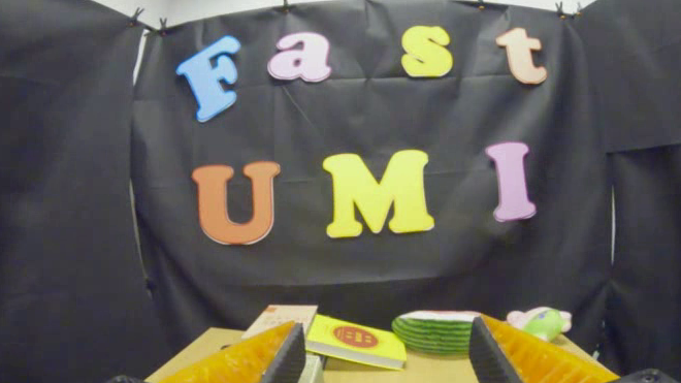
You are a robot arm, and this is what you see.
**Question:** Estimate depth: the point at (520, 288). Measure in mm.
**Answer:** about 1027 millimetres

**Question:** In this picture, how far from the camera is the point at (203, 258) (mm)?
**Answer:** about 1100 millimetres

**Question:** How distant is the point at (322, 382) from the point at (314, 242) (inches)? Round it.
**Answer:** about 23 inches

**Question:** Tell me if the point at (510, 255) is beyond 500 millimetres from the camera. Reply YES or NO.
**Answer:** YES

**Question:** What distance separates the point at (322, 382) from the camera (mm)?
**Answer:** about 555 millimetres

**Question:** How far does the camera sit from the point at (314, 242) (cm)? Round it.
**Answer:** about 109 centimetres

